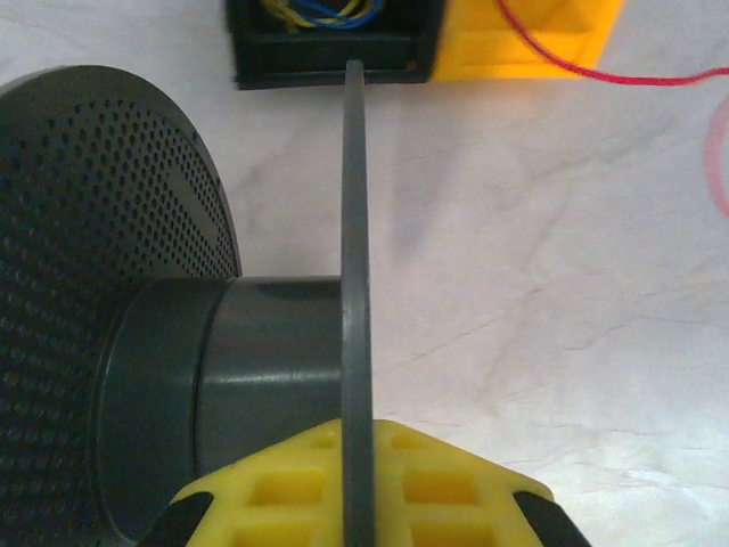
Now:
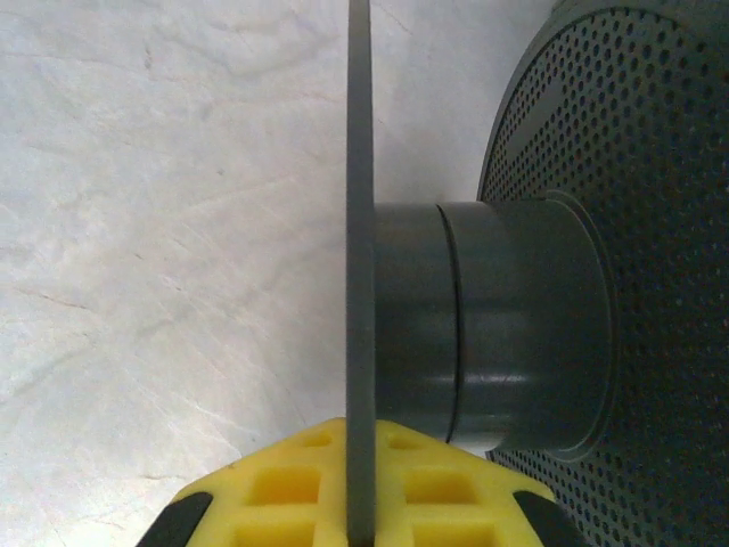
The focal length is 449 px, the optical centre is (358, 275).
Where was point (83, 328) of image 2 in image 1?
out of view
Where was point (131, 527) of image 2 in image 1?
out of view
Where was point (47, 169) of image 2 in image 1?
out of view
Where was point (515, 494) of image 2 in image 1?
on the gripper
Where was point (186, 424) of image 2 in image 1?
out of view
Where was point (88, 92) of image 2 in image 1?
out of view
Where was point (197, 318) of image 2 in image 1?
out of view
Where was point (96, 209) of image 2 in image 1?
out of view
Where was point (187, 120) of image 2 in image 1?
out of view
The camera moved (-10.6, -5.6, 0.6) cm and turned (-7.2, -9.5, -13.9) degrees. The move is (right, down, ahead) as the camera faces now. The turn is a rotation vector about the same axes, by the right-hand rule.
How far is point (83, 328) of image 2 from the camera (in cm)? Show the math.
Same point in image 1: out of view, so can't triangulate
Estimated depth ~ 24.4 cm
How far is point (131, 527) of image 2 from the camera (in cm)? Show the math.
Same point in image 1: out of view, so can't triangulate
Estimated depth ~ 24.8 cm
